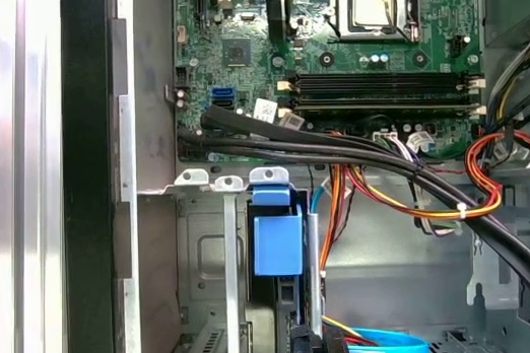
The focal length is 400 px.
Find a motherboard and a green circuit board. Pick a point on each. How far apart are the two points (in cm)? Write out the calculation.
Motherboard: pixel (315, 32), depth ≈ 32.1 cm
Green circuit board: pixel (228, 52), depth ≈ 31.9 cm
Offset in the image plane ≈ 7.1 cm
Depth offset = 32.1 − 31.9 = 0.2 cm
Distance = √(offset in the image plane² + depth offset²) = √(7.1² + 0.2²) = 7.1 cm
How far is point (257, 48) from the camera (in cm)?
32.0
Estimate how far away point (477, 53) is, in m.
0.325
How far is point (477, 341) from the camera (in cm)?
32.8
